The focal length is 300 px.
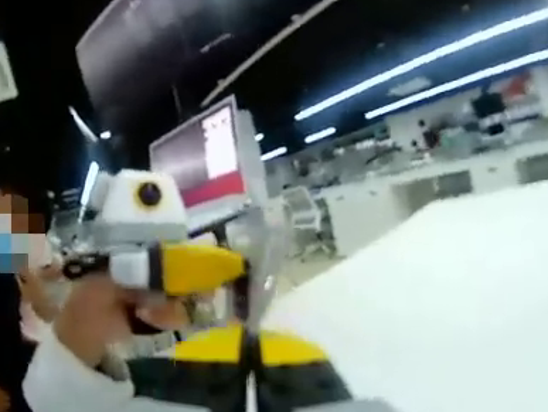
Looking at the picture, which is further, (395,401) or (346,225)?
(346,225)

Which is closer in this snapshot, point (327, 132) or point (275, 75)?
point (275, 75)

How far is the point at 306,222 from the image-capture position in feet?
11.773

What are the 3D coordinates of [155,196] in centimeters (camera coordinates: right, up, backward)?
(-9.8, 0.8, -23.1)

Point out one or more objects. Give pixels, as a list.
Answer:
- white table (510, 305)

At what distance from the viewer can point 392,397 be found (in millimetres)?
203

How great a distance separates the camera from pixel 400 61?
4.082 m

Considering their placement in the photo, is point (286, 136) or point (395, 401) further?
point (286, 136)

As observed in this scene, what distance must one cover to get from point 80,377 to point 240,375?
20.4 cm

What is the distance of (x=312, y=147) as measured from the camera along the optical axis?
511.1 centimetres

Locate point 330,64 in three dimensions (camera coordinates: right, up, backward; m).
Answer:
(0.890, 2.144, -4.102)

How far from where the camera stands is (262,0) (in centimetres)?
243.5

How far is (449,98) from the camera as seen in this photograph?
3948mm

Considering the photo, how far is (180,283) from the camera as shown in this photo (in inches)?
5.59

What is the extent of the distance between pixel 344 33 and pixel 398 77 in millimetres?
1413

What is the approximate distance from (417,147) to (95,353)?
4.955m

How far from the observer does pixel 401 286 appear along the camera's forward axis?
43.0cm

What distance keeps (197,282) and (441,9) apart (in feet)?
13.781
